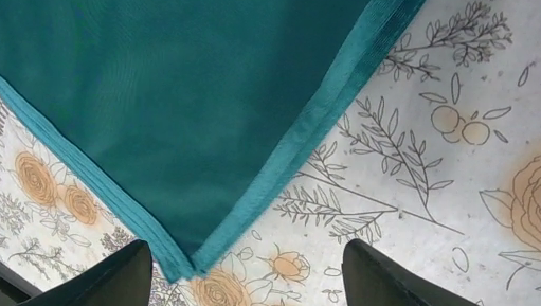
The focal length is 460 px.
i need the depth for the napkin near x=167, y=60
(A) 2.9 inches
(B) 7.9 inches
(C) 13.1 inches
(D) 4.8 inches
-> B
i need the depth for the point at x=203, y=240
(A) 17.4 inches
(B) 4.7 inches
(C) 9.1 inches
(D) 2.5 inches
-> C
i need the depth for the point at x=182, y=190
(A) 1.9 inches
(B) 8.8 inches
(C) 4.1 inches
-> B
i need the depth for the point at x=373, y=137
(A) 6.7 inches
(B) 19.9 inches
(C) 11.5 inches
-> A
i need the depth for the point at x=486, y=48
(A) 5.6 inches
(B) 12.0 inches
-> A
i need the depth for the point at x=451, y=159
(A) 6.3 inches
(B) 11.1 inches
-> A
